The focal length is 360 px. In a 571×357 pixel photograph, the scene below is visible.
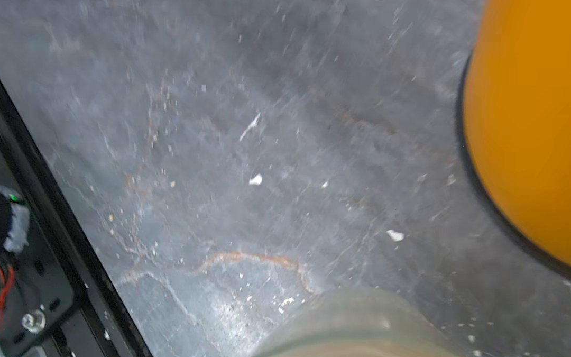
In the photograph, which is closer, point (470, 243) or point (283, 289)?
point (470, 243)

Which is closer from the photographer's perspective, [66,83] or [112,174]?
[112,174]

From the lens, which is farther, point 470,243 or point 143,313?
point 143,313

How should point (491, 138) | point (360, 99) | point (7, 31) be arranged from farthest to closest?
point (7, 31), point (360, 99), point (491, 138)

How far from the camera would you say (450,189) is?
23.3 cm

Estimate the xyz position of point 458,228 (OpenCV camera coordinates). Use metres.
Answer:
(0.118, 0.031, 0.223)

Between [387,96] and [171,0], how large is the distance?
0.23 m

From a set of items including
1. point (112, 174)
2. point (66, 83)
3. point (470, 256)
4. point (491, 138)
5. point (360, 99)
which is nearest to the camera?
point (491, 138)

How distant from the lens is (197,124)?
0.33 metres

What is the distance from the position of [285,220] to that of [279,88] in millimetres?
107

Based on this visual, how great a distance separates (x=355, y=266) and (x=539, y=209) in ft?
0.40

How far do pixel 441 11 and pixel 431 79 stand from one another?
57 millimetres

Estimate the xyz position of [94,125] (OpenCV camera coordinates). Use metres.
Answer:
(-0.164, -0.041, 0.367)

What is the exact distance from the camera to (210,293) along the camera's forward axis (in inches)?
10.70

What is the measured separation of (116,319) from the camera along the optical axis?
0.964 feet

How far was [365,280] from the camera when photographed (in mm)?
234

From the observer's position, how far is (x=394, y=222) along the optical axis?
240mm

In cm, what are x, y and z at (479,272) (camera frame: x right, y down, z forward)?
(12.7, 5.7, 20.8)

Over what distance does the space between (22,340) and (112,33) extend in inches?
10.37

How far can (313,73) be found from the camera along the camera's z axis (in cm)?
30.5

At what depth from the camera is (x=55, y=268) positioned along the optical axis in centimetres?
31.4

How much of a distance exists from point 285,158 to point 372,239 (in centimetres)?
9.2

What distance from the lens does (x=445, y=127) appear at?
0.820 ft
